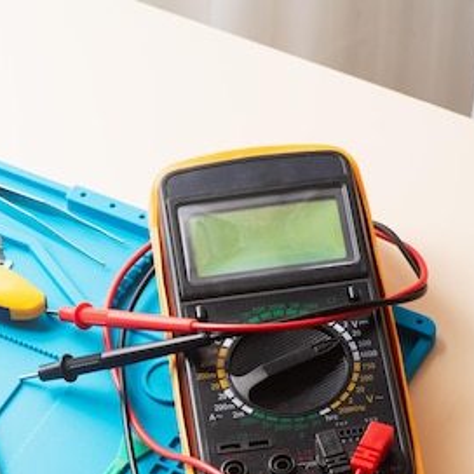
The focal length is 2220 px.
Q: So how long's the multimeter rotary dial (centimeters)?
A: 5.9 centimeters
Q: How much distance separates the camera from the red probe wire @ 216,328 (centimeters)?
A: 94.2 centimeters
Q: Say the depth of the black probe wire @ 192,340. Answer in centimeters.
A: 94.6 centimeters
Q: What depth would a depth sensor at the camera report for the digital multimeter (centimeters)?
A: 94.2 centimeters
